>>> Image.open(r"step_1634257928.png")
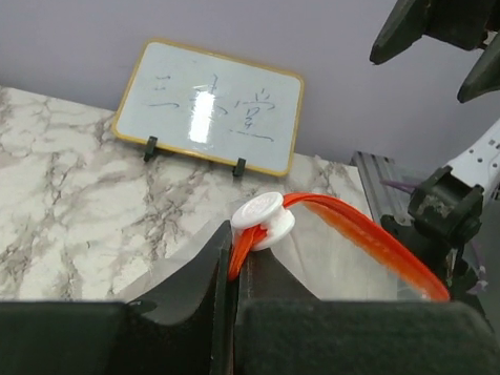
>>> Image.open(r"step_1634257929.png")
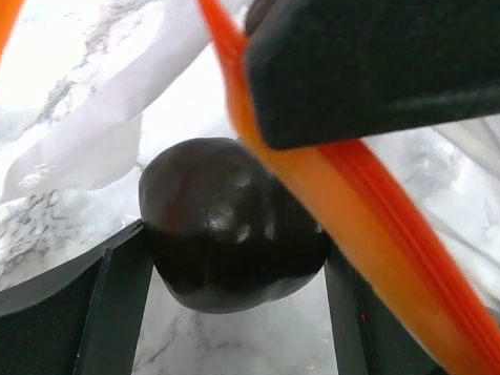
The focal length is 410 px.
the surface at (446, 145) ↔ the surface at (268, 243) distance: 20.8 centimetres
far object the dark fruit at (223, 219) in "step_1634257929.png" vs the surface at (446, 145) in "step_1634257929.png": the surface at (446, 145) in "step_1634257929.png"
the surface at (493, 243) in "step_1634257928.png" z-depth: 69.5 centimetres
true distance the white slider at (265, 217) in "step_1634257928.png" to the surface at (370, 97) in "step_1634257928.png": 74.3 centimetres
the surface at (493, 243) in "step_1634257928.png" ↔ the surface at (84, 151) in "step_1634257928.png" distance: 69.9 centimetres
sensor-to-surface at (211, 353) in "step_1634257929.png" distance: 17.7 centimetres
